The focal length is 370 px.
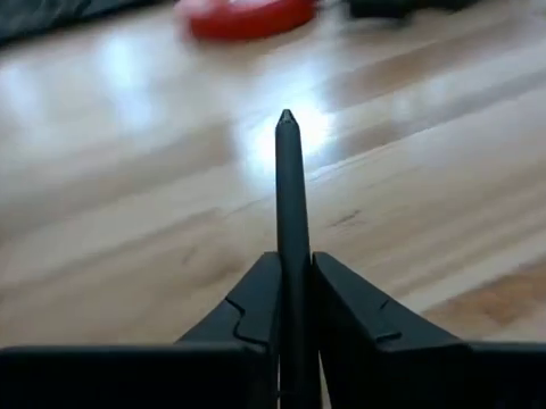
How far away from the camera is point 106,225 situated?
0.18 metres

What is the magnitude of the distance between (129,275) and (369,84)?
189 millimetres

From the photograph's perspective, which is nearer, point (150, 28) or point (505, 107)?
point (505, 107)

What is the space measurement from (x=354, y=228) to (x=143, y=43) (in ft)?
1.06

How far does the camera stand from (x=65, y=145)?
0.25 m

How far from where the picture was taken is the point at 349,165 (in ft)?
0.62

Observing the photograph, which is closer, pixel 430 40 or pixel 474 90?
pixel 474 90

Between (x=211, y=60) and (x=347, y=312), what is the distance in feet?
0.95

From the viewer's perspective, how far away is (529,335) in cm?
11.6

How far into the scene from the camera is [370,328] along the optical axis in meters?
0.06

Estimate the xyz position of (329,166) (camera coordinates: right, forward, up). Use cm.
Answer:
(2.9, 19.1, 2.0)

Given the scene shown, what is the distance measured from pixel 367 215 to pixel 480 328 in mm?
62

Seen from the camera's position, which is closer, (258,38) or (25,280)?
(25,280)

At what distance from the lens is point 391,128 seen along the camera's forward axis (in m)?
0.21

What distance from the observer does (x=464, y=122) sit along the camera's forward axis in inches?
7.94

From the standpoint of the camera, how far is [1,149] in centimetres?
25.7

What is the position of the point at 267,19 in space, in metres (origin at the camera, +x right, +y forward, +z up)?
(-0.005, 0.324, 0.162)
